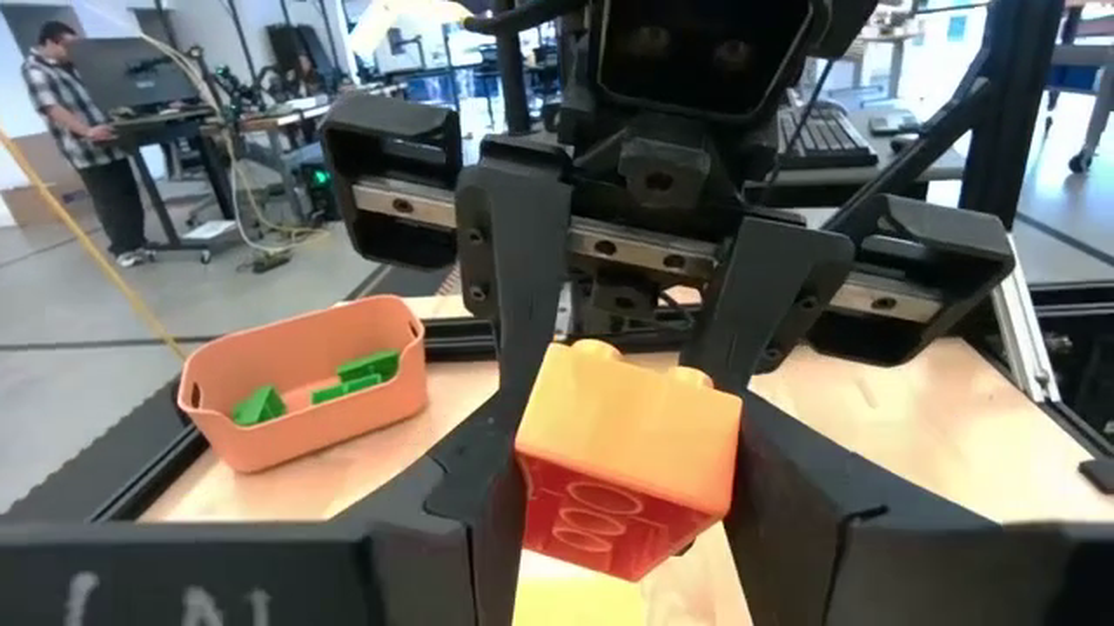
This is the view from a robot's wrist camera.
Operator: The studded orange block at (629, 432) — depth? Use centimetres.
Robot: 8.5 centimetres
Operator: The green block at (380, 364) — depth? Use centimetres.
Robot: 56.4 centimetres
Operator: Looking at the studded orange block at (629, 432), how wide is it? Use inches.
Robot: 1.3 inches
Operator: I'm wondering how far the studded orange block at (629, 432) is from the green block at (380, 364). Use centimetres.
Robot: 51.6 centimetres
